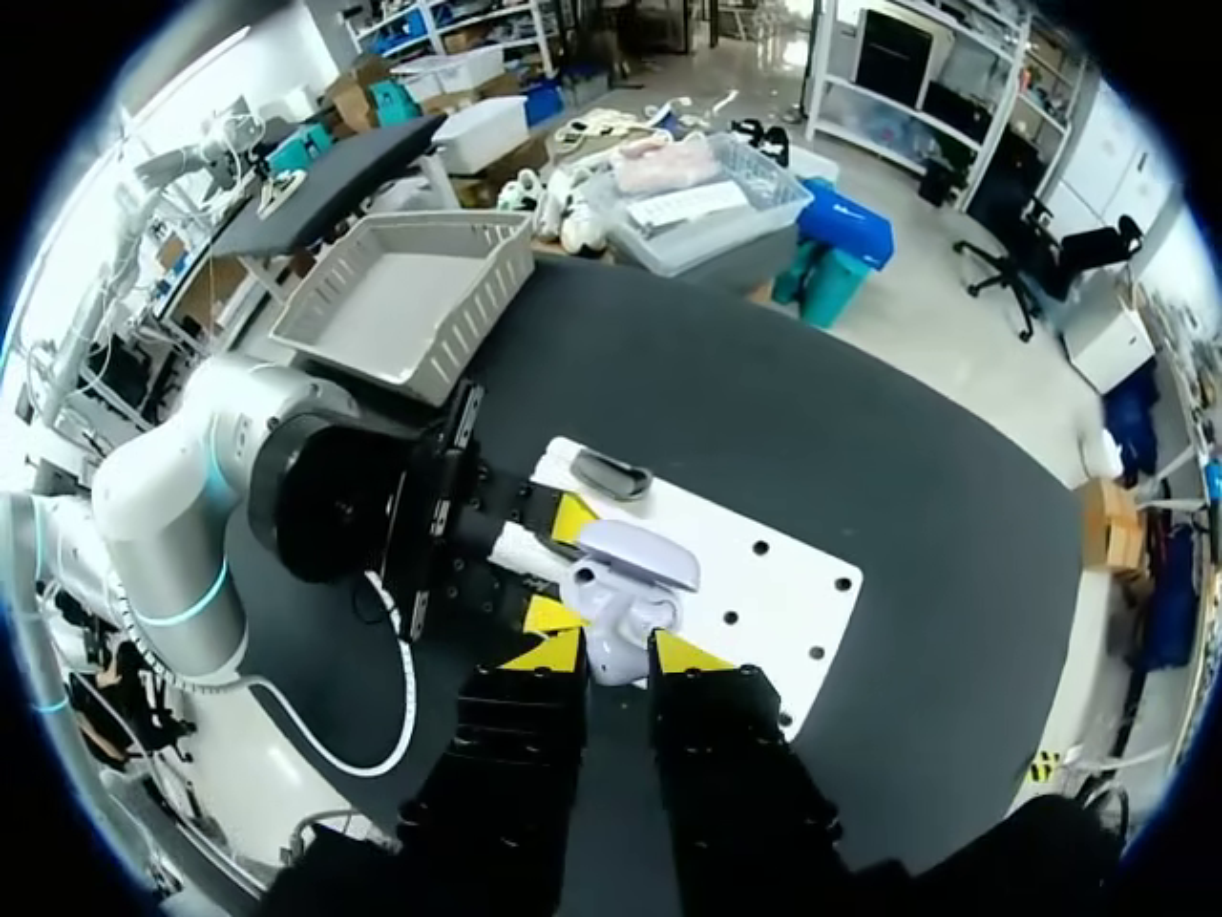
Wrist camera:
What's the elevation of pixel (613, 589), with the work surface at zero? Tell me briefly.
Its height is 174 mm.
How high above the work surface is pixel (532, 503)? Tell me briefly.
Its height is 170 mm.
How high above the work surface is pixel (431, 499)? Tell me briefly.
It's 171 mm up.
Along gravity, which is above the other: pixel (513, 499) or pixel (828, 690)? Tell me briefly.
Pixel (513, 499) is higher.
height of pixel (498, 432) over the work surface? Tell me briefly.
Its height is 0 mm.
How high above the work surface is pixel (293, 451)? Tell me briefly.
It's 239 mm up.
